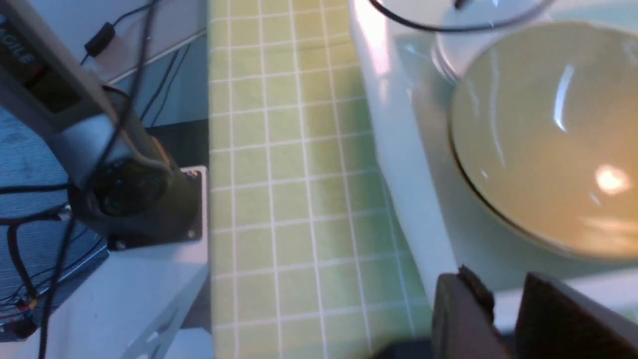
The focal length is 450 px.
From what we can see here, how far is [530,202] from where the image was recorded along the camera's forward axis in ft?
1.337

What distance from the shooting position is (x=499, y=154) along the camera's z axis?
424mm

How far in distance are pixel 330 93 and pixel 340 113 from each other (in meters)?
0.030

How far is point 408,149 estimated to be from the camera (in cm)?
32.6

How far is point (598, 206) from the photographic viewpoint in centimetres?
40.2

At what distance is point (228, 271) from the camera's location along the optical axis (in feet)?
1.469

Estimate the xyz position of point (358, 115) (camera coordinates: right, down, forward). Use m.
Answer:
(0.035, -0.083, 0.514)

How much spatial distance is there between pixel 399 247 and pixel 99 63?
625mm

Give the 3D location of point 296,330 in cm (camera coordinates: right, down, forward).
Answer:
(-3.0, 13.2, 42.0)

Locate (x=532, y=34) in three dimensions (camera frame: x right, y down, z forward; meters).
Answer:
(0.186, -0.140, 0.413)

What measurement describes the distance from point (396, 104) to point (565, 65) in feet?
0.656

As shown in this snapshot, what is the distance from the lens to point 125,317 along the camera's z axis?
479 millimetres

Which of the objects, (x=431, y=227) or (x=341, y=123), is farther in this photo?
(x=341, y=123)

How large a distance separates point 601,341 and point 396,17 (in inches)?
20.36

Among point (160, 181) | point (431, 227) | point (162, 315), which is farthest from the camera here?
point (162, 315)

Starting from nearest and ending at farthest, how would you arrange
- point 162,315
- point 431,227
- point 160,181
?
1. point 431,227
2. point 160,181
3. point 162,315

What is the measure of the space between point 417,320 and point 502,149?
17.8 centimetres

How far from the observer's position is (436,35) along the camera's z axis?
52.9cm

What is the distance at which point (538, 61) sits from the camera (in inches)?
16.79

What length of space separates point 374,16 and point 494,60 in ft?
0.379

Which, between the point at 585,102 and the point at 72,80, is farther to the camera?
the point at 585,102

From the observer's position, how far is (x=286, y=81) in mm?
541

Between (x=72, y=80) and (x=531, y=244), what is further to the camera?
(x=531, y=244)
